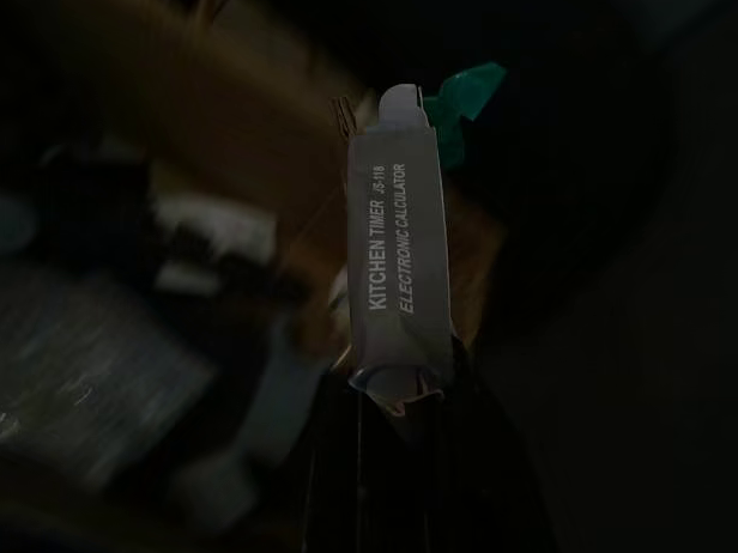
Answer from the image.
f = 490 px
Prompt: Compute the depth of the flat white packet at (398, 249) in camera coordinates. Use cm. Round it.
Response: It's about 9 cm away.

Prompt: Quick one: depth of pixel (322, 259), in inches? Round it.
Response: Somewhere near 18 in.

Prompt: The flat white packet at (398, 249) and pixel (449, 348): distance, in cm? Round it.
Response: ~2 cm

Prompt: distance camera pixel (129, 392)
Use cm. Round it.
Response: The depth is 33 cm.

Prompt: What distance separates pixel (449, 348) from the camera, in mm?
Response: 79 mm or so.

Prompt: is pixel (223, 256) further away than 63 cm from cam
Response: no

